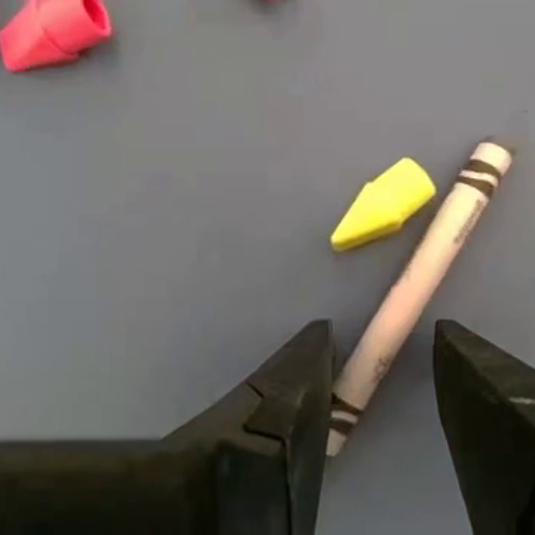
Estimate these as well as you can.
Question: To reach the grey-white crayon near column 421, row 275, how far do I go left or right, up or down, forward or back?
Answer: right by 0.8 cm, up by 1.6 cm, forward by 0.4 cm

